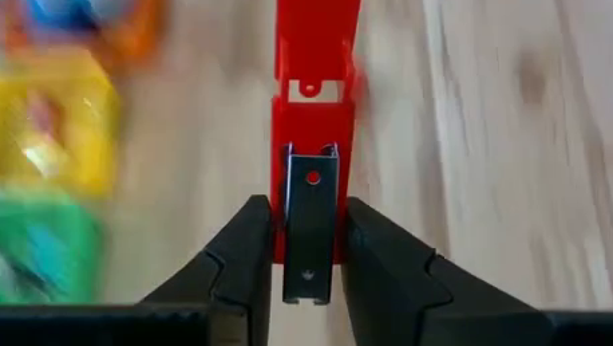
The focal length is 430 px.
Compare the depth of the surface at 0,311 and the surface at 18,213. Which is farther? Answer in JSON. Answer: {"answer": "surface at 18,213"}
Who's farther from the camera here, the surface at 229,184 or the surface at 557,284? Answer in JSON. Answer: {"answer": "surface at 229,184"}
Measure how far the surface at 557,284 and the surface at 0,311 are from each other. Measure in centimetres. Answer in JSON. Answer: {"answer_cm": 31.5}
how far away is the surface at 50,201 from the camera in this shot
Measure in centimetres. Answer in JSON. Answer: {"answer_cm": 32.3}
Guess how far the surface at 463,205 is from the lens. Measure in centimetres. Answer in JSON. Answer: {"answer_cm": 30.7}
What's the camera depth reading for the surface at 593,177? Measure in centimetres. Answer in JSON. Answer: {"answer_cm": 29.5}
